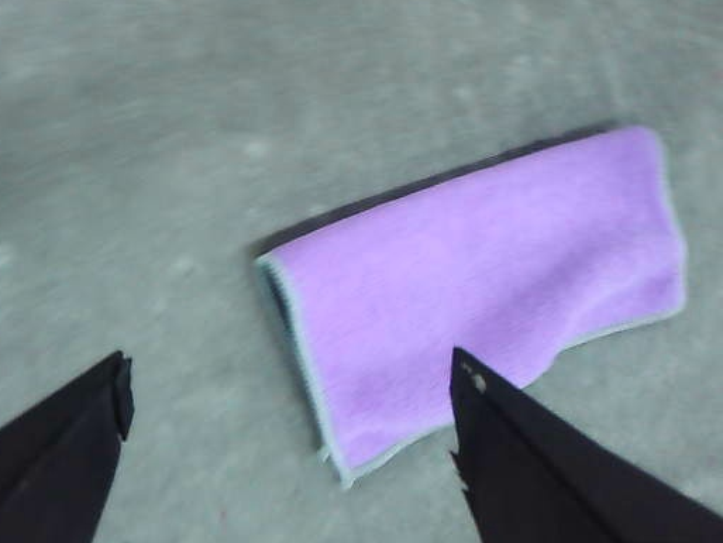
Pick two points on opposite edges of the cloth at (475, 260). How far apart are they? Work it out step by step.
Physical span: about 11.5 cm
Edges: (445, 182), (525, 384)
Span in pixels = sqrt((525 - 445)^2 + (384 - 182)^2) = 217 px
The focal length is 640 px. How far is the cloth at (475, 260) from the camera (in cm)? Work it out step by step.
Distance from the camera = focal length * physical span / span in pixels = 640 * 11.5 / 217 = 33.9 cm
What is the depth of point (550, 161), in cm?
36.5
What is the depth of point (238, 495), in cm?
30.0
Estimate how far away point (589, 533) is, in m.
0.077
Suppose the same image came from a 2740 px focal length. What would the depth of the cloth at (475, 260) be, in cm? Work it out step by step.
Distance from the camera = focal length * physical span / span in pixels = 2740 * 11.5 / 217 = 145.2 cm
